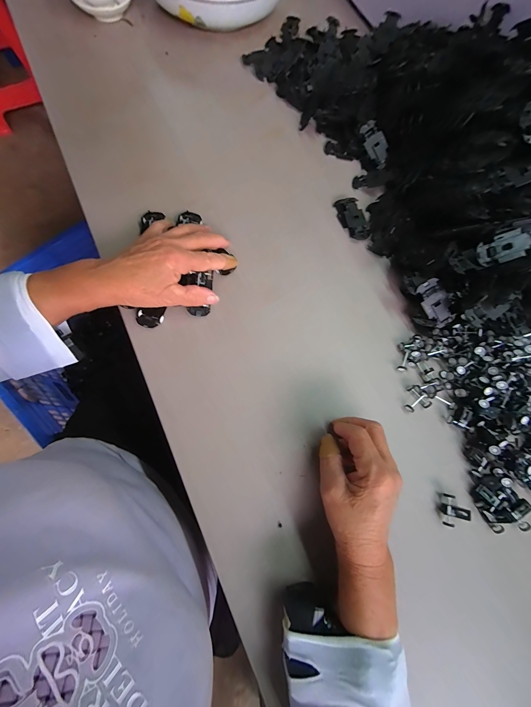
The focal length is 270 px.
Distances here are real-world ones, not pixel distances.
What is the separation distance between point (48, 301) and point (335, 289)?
325mm

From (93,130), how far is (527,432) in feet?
2.29

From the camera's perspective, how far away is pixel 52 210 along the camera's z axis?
4.008 ft

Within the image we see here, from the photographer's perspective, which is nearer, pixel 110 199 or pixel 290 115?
pixel 110 199

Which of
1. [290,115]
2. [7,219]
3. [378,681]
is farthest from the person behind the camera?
[7,219]

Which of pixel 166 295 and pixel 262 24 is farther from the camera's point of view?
pixel 262 24

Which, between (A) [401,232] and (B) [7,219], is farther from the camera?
(B) [7,219]

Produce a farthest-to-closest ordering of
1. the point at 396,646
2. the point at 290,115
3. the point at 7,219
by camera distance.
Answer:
the point at 7,219
the point at 290,115
the point at 396,646

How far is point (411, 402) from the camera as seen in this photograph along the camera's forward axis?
330mm

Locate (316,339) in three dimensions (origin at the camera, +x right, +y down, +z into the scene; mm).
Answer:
(67, -18, 359)

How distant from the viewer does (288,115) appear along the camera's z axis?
0.44 metres

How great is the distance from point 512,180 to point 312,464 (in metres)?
0.37

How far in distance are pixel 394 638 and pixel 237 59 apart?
2.587 ft

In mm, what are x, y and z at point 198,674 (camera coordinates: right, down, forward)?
(-49, 236, 200)

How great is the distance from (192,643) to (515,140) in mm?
551

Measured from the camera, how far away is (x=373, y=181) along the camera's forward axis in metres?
0.40

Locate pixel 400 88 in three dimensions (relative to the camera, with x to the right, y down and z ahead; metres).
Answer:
(0.188, -0.370, 0.381)

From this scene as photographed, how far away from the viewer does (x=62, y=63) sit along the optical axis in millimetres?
419

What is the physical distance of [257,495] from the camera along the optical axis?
0.30 m

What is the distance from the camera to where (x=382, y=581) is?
0.757 feet

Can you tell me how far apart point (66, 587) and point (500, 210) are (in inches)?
20.36

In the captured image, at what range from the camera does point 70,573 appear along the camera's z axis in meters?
0.17

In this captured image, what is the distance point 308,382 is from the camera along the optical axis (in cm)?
34.3
